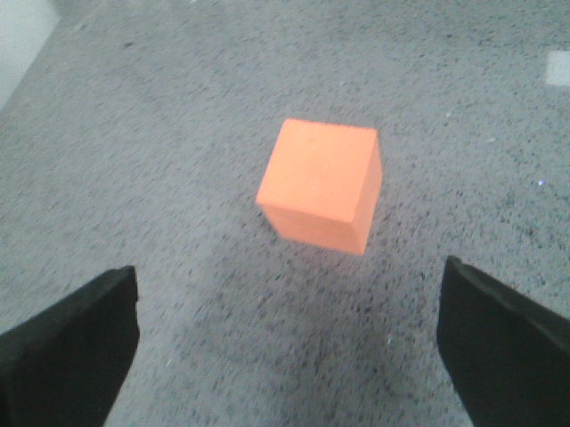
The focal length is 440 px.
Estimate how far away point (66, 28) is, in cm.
49.0
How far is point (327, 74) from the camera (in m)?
0.370
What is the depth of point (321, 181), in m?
0.255
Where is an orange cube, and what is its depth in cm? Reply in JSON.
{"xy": [317, 195], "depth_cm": 25.2}
